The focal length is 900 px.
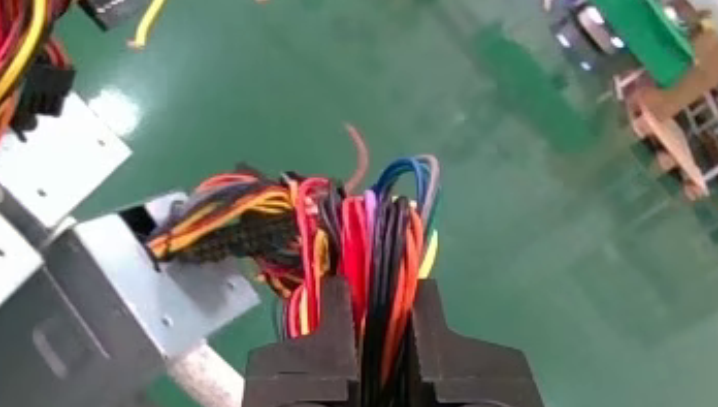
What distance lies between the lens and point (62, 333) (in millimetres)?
338

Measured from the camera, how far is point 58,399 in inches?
13.76

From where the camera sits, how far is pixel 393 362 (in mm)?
145

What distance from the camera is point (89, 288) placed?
0.330 metres

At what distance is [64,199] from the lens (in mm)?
337

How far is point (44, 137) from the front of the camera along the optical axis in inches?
13.69

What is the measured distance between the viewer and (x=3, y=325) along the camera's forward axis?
346 mm

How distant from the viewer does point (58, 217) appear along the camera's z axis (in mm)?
328
